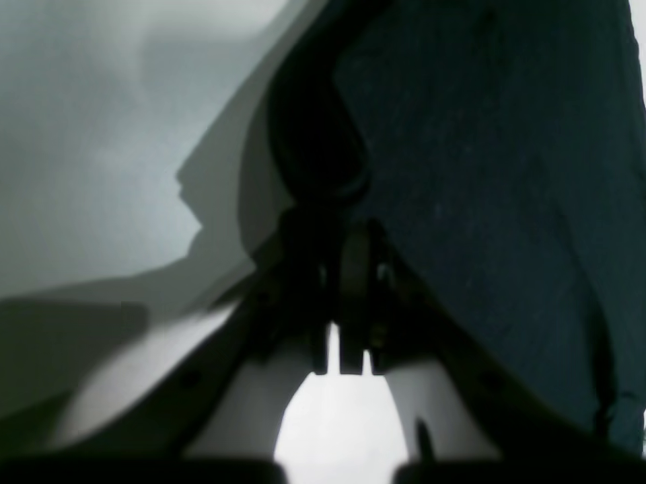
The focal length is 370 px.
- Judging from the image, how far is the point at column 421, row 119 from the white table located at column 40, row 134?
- Roughly 114mm
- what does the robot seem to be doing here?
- it seems to be gripping and handling a piece of fabric on a flat surface.
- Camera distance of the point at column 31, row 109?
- Roughly 77mm
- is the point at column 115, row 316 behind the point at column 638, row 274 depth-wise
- No
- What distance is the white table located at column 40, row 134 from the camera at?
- Roughly 79mm
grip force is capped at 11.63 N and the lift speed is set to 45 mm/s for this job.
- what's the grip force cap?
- 11.63 N
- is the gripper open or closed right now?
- looks closed
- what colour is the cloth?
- it's a very dark colour, like black or dark navy.
